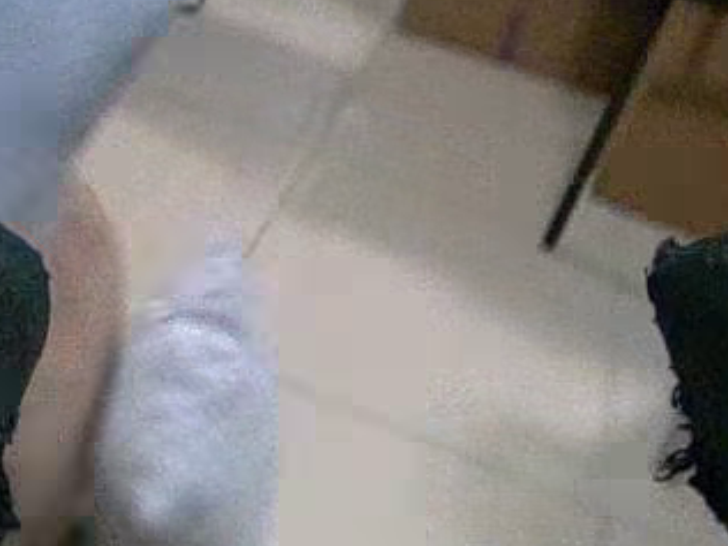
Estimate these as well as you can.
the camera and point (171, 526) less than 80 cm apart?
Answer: Yes.
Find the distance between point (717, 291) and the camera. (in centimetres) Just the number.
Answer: 9.2
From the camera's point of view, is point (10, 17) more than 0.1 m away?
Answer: Yes.
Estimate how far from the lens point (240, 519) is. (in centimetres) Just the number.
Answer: 74.0
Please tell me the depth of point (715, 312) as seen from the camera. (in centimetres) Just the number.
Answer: 9.2
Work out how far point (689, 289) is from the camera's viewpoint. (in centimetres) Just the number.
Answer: 9.7
